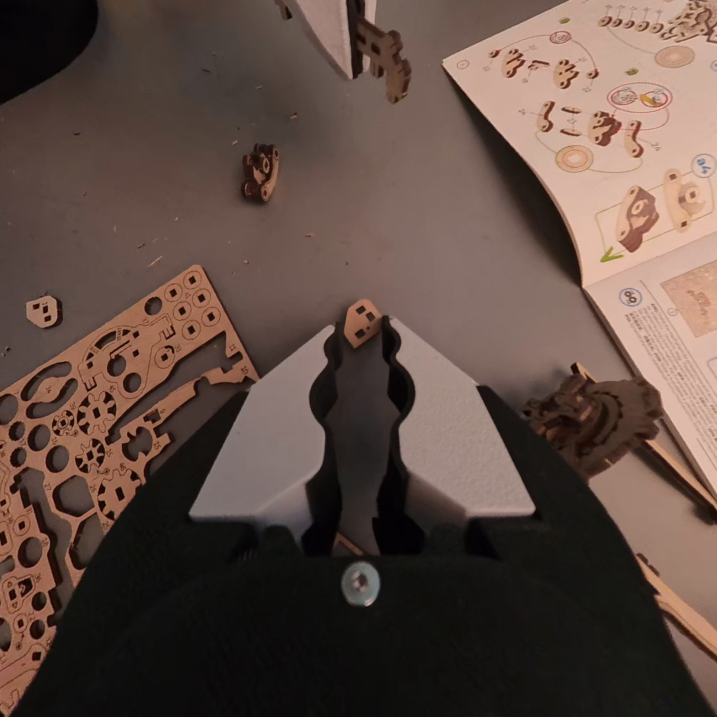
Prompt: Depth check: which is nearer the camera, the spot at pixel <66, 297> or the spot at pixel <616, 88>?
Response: spot at pixel <616, 88>

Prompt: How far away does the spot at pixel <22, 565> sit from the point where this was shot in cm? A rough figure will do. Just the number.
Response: 16

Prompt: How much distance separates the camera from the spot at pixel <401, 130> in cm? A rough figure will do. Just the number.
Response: 18

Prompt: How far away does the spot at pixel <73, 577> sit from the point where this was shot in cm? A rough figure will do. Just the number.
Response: 16

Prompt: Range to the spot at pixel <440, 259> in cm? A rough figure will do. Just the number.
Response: 16

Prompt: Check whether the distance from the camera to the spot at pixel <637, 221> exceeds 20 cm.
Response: no

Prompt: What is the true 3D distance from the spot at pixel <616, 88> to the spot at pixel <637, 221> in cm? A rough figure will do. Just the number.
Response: 7

